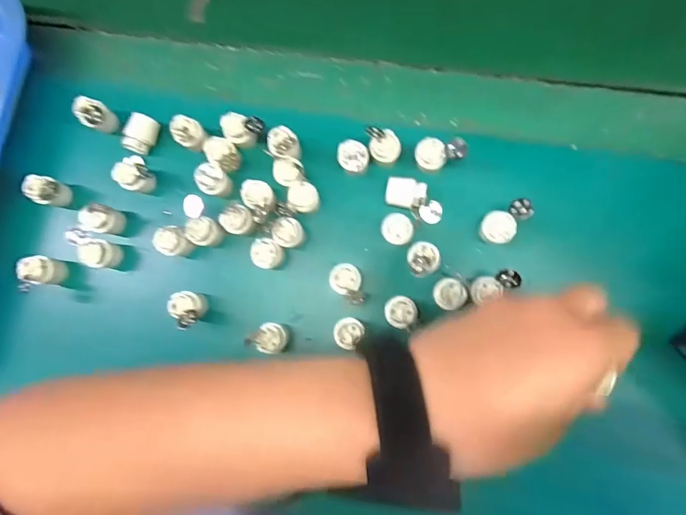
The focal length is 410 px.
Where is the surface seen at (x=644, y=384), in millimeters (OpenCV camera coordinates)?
(213, 89, 290)

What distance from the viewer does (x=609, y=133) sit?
0.302 metres

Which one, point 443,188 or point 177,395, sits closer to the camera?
point 177,395

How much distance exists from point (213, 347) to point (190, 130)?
0.675 feet

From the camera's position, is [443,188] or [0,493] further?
[443,188]

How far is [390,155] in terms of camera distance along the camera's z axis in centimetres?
30.1

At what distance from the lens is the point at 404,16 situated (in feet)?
1.203

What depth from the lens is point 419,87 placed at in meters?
0.324

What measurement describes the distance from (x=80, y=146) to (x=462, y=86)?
12.78 inches

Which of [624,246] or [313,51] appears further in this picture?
[313,51]

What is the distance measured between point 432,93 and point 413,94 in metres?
0.014

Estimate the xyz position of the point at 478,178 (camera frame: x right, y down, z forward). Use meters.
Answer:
(0.107, -0.063, 0.326)

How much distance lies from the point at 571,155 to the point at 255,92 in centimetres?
25.1

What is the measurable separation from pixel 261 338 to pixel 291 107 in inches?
7.19

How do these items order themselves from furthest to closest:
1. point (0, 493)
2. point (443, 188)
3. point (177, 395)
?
point (443, 188) > point (177, 395) > point (0, 493)

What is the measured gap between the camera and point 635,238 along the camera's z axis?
305 millimetres

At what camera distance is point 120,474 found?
0.656 ft

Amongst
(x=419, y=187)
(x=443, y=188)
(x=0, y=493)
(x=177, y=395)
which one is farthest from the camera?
(x=443, y=188)

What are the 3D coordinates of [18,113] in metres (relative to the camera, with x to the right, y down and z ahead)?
(-0.268, -0.119, 0.341)

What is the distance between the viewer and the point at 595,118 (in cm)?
30.1

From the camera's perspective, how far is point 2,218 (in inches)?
13.66

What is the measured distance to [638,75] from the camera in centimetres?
34.3

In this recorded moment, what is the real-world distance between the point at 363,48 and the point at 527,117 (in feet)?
0.507
